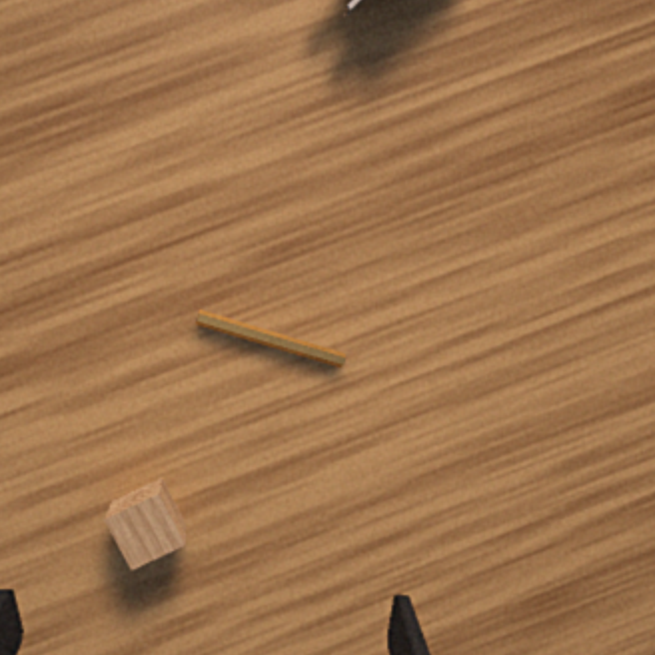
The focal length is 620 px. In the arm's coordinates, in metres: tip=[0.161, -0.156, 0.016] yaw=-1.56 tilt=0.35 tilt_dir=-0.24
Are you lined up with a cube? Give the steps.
Cube: at (146, 524)
Where the gripper would land: (201, 471)
Offset right in the picture: about -0.020 m
Offset up in the picture: about -0.013 m
Picture right, in the arm's axes = (cos(yaw), sin(yaw)) = (cos(-1.56), sin(-1.56)) = (0.011, -1.000)
Picture up, in the arm's axes = (-sin(yaw), cos(yaw)) = (1.000, 0.011)
Move = offset right * picture right + offset up * picture up = -0.020 * (0.011, -1.000) + (-0.013) * (1.000, 0.011) = (-0.013, 0.020) m
Goal = tip + move = (0.161, -0.156) + (-0.013, 0.020) = (0.148, -0.136) m
Distance to move = sqrt((-0.013)^2 + 0.020^2) = 0.024 m
Lined up (within 0.02 m)? 0.024 >= 0.02, so no
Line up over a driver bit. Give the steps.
Driver bit: at (270, 338)
Where the gripper would land: (201, 471)
Offset right in the picture: about 0.026 m
Offset up in the picture: about 0.053 m
Picture right, in the arm's axes = (cos(yaw), sin(yaw)) = (cos(-1.56), sin(-1.56)) = (0.011, -1.000)
Picture up, in the arm's axes = (-sin(yaw), cos(yaw)) = (1.000, 0.011)
Move = offset right * picture right + offset up * picture up = 0.026 * (0.011, -1.000) + 0.053 * (1.000, 0.011) = (0.053, -0.025) m
Goal = tip + move = (0.161, -0.156) + (0.053, -0.025) = (0.214, -0.181) m
Distance to move = sqrt(0.053^2 + (-0.025)^2) = 0.059 m
Lined up already (within 0.02 m)? 0.059 >= 0.02, so no
